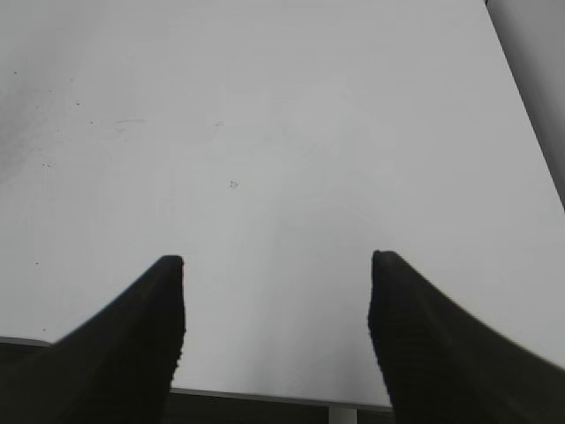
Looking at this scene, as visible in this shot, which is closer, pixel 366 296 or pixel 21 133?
pixel 366 296

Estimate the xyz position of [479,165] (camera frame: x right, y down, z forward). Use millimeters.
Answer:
(201, -31, 449)

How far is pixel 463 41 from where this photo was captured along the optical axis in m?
0.58

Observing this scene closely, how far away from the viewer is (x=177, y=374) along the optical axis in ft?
1.03

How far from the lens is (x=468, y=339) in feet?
0.25

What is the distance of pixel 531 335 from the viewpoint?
347 millimetres

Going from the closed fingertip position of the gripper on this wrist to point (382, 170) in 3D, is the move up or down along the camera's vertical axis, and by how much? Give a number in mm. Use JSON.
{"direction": "up", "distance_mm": 50}

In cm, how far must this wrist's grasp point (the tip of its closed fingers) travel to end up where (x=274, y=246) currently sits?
25.8

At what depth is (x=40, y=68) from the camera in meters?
0.50

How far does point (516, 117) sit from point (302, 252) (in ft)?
1.01

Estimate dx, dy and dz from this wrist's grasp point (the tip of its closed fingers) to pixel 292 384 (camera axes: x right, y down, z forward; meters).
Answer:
(0.007, 0.111, 0.194)

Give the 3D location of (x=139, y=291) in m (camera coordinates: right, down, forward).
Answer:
(-0.031, 0.021, 0.095)

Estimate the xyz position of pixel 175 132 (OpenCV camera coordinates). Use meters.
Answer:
(-0.113, -0.065, 0.450)

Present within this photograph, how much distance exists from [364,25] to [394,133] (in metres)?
0.20

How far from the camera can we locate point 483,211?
415 millimetres

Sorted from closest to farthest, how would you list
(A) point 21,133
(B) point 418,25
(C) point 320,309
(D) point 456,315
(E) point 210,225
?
(D) point 456,315 < (C) point 320,309 < (E) point 210,225 < (A) point 21,133 < (B) point 418,25

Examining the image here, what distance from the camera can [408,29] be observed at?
587mm

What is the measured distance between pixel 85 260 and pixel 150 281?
0.29 meters

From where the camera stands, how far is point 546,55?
54.1cm

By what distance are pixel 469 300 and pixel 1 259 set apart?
15.15 inches

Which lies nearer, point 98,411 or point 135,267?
point 98,411

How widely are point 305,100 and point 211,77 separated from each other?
11.3cm

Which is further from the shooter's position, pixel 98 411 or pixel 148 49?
pixel 148 49

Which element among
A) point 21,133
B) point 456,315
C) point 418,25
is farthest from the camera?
point 418,25

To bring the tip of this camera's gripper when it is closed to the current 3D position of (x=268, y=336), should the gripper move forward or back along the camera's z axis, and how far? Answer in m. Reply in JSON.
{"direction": "forward", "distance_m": 0.212}

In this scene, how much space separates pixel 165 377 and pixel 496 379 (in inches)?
2.80

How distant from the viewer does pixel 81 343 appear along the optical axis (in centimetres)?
7.7
